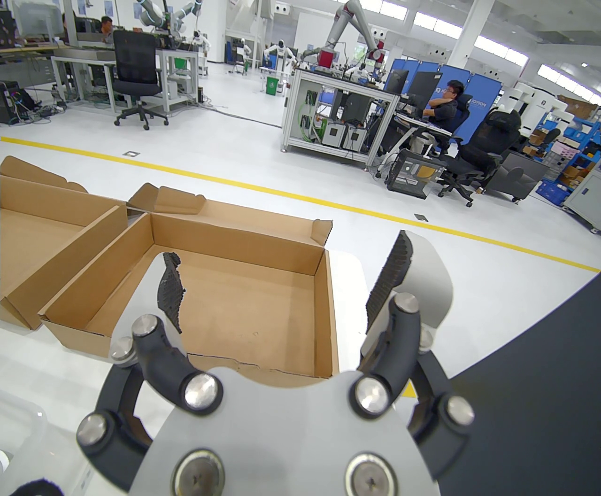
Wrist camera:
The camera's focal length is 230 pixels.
Q1. whether the surface at (209, 11) is farther from the viewer than the surface at (319, 290)
Yes or no?
A1. yes

Q2. Please compare the surface at (286, 64) and the surface at (468, 44) and say which is nearer to the camera.
A2. The surface at (468, 44) is closest.

Q3. In terms of distance to the camera, which is greater: the surface at (43, 138) or the surface at (265, 104)?
A3. Looks like the surface at (265, 104).

Q4. how far apart the surface at (319, 290) and the surface at (468, 44)
A4. ~5.90 m

